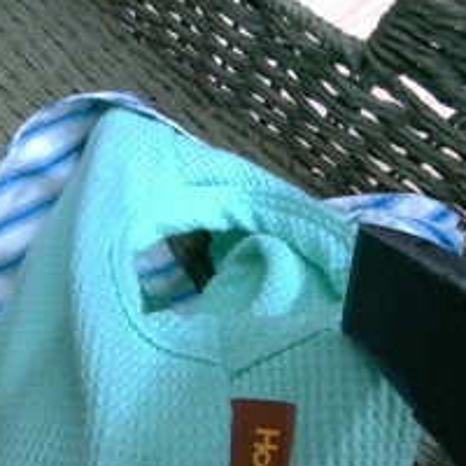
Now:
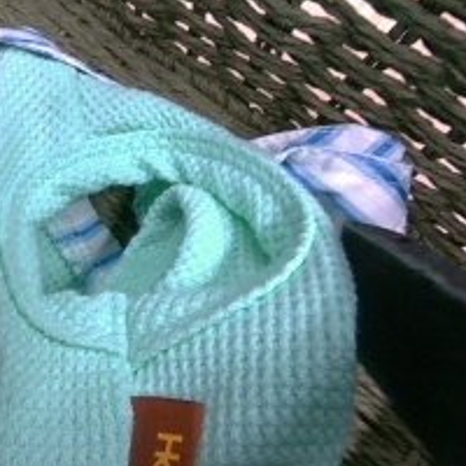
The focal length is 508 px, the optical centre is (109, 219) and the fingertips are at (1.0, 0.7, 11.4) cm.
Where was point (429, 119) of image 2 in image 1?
out of view
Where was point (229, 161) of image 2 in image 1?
[305, 216]
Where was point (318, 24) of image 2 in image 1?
[385, 107]
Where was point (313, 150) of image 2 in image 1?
[377, 213]
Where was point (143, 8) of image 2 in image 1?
[223, 80]
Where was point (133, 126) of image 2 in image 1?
[219, 181]
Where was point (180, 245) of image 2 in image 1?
[263, 282]
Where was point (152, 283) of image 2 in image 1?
[236, 312]
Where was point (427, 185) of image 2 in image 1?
out of view
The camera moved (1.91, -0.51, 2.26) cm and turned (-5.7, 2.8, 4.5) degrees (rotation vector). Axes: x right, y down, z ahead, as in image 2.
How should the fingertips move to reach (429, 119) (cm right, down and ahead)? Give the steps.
Same point in image 1: out of view, so can't triangulate
Depth ≈ 12.9 cm
Right of the camera = (x − centre x) × depth / focal length = (429 − 109) × 12.9 / 508 = 8.1 cm
Down from the camera = (y − centre y) × depth / focal length = (119 − 219) × 12.9 / 508 = -2.5 cm
Offset = (right, down, depth) − fingertips = (8.1, -2.5, 12.9) − (1.0, 0.7, 11.4) = (7.1, -3.2, 1.5) cm
Would closing now pinch that exact spot? no
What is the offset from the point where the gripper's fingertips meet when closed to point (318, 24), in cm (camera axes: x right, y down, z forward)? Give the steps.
Same point in image 1: (385, 107)
Lens distortion: small
Without the rotation = (385, 107) rotated by (5.7, -2.8, -4.5) degrees = (350, 35)
Parallax in x = 350 − 318 = 32 px
Pixels from centre = 350 − 109 = 241 px
Depth = (focal length × move right − pixels from centre × move ahead) / parallax = (508 × 1.91 − 241 × 2.26) / 32 = (970.28 − 544.66) / 32 = 425.62 / 32 = 13.3 cm
Right of the camera = (x − centre x) × depth / focal length = (318 − 109) × 13.3 / 508 = 5.5 cm
Down from the camera = (y − centre y) × depth / focal length = (24 − 219) × 13.3 / 508 = -5.1 cm
Offset = (right, down, depth) − fingertips = (5.5, -5.1, 13.3) − (1.0, 0.7, 11.4) = (4.5, -5.8, 1.9) cm
Would closing now pinch that exact spot? no
